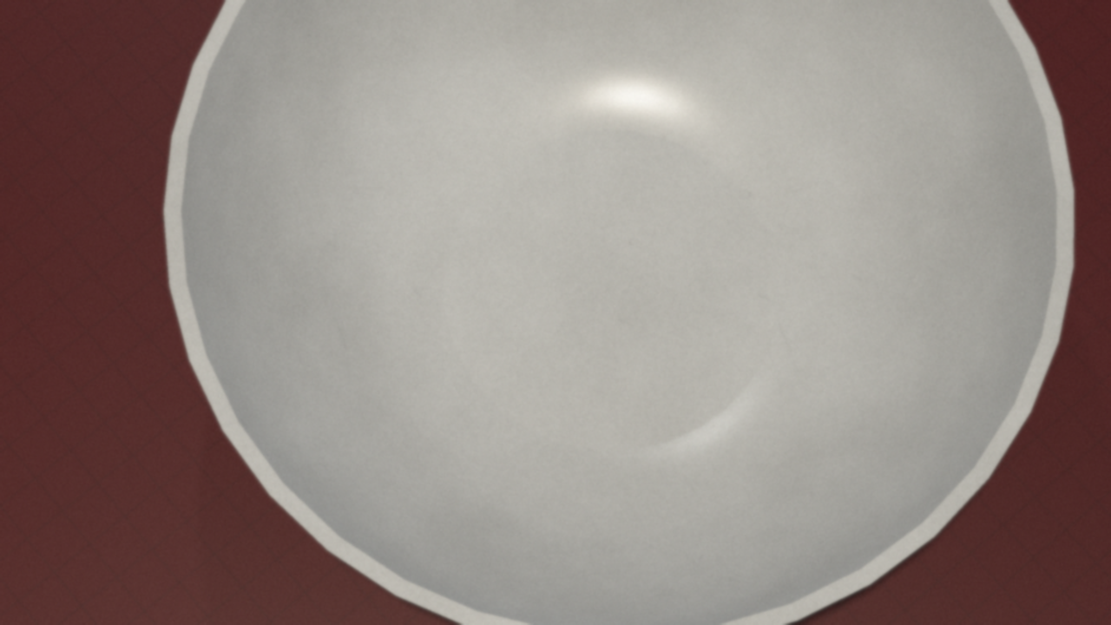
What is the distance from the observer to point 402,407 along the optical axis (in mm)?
527

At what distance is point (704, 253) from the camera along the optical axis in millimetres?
541

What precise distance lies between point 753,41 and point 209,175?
0.369 ft

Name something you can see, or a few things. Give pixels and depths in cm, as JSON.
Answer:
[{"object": "bowl", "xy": [620, 288], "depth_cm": 53.9}]

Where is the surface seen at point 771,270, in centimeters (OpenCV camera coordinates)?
(4.2, -0.8, 54.1)

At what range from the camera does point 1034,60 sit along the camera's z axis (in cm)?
49.9

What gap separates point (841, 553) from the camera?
1.606 feet

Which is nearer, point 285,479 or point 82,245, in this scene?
point 285,479

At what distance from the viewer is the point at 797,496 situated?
20.28 inches

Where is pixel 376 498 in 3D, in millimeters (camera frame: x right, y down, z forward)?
(-32, 34, 504)

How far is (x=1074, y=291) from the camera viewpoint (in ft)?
1.785

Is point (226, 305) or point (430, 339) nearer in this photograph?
point (226, 305)

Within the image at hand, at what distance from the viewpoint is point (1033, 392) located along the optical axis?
0.481 m

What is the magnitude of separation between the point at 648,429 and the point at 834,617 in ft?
0.164

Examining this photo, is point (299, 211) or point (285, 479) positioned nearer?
point (285, 479)

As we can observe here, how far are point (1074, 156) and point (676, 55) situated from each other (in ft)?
0.268

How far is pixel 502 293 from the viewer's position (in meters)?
0.539

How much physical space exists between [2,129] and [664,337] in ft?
0.452
